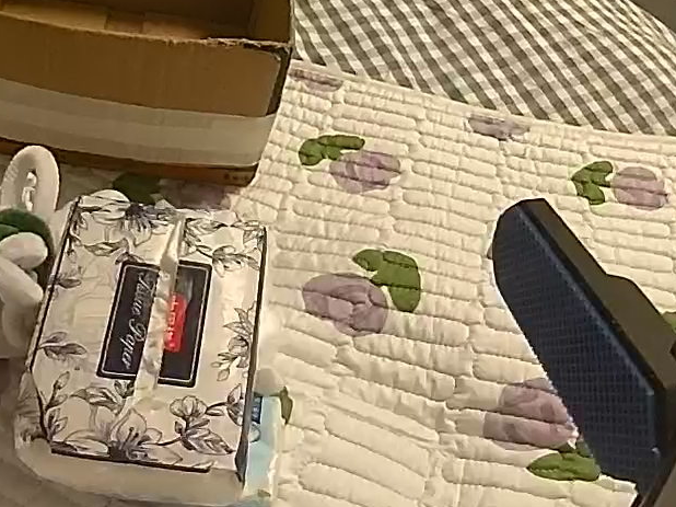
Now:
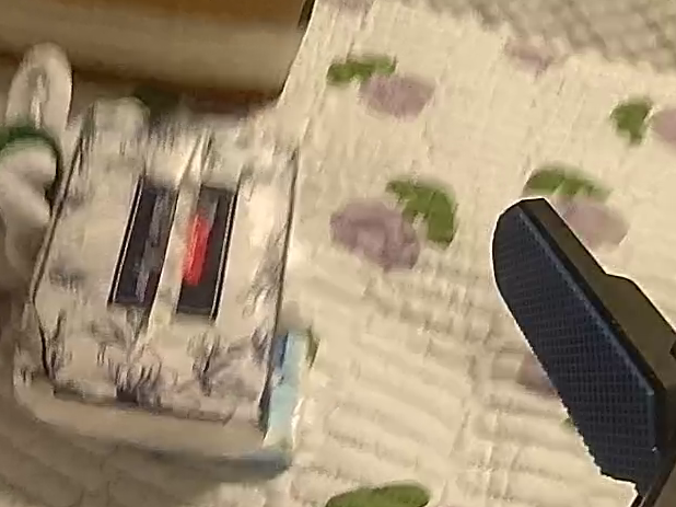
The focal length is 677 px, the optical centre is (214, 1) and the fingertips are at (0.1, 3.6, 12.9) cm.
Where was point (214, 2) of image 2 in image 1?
[189, 88]
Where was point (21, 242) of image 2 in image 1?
[16, 320]
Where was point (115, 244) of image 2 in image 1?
[102, 320]
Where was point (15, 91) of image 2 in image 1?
[8, 183]
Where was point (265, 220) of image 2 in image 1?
[238, 293]
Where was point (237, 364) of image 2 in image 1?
[215, 422]
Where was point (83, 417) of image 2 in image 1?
[78, 473]
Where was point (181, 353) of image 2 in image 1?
[164, 414]
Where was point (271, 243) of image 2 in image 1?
[245, 313]
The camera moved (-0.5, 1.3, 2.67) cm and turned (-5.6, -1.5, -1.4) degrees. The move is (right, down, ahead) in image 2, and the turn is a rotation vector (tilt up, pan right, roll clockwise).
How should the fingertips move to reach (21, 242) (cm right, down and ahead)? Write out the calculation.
Same point in image 1: (16, 320)
Lens distortion: too large to triangulate
Estimated depth ≈ 24.3 cm
Right of the camera ≈ -7.5 cm
Down from the camera ≈ 9.3 cm
From the fingertips = (right, down, depth) − fingertips = (-7.5, 9.3, 24.3) − (0.1, 3.6, 12.9) = (-7.6, 5.7, 11.4) cm
Is that point where the fingertips would close? no
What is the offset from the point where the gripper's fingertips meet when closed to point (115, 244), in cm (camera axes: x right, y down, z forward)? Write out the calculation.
Same point in image 1: (102, 320)
Lens distortion: too large to triangulate
Estimated depth ≈ 21.9 cm
Right of the camera ≈ -3.4 cm
Down from the camera ≈ 8.3 cm
From the fingertips = (right, down, depth) − fingertips = (-3.4, 8.3, 21.9) − (0.1, 3.6, 12.9) = (-3.5, 4.7, 9.0) cm
Is that point where the fingertips would close? no
